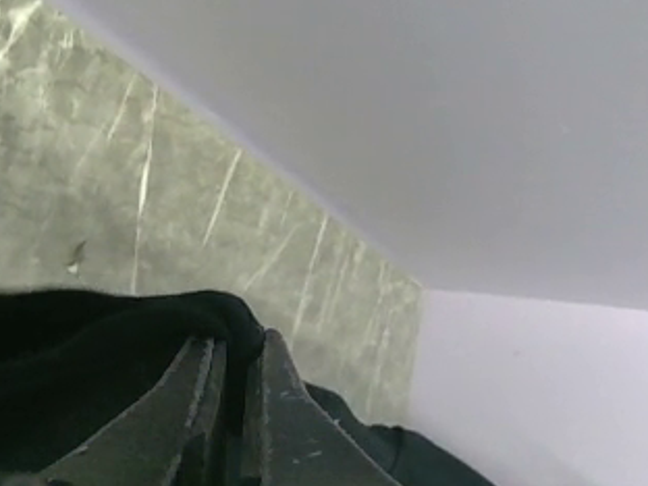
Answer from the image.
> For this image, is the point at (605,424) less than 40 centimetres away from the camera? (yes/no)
no
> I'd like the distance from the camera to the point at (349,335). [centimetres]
67.4 centimetres
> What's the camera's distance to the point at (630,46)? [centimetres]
29.8 centimetres
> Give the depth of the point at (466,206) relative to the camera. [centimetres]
55.6 centimetres
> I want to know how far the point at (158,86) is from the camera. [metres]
0.381 metres
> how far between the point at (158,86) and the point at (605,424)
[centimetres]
64.0 centimetres
